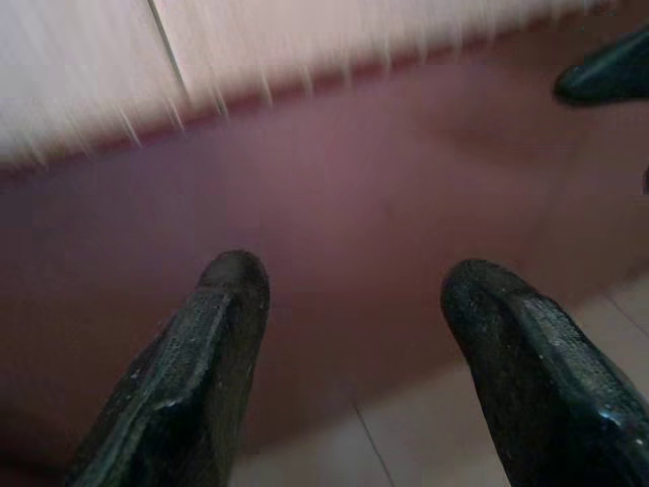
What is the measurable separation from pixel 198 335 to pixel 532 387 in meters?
0.05

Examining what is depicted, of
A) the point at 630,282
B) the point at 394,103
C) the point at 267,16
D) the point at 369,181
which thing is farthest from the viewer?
the point at 630,282

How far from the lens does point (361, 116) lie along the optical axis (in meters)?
0.27

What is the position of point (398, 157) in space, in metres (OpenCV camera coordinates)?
(0.056, -0.066, 0.320)

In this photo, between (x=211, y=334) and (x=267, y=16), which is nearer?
(x=211, y=334)

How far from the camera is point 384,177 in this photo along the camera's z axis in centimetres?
33.5

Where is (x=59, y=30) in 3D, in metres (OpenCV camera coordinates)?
(-0.093, -0.073, 0.142)

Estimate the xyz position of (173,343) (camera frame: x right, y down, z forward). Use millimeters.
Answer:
(-24, 16, 65)

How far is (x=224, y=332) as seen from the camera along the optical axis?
0.219ft

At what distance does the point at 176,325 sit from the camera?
0.222 ft

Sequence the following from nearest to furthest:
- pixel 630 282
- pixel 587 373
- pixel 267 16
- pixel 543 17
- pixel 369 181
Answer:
pixel 587 373
pixel 267 16
pixel 543 17
pixel 369 181
pixel 630 282

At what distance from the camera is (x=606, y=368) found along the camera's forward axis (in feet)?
0.20

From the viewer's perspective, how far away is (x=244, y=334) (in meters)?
0.08

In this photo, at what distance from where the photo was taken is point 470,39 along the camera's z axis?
21.9 cm

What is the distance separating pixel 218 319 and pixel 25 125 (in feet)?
0.48

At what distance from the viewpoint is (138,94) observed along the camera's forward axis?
168 mm

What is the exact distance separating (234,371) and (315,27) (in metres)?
0.15

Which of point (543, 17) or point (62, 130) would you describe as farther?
point (543, 17)

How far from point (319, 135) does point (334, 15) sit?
0.10m

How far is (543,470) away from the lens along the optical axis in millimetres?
64

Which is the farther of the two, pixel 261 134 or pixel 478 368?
pixel 261 134

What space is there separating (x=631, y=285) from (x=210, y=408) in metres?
1.06

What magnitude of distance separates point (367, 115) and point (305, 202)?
8.4 cm
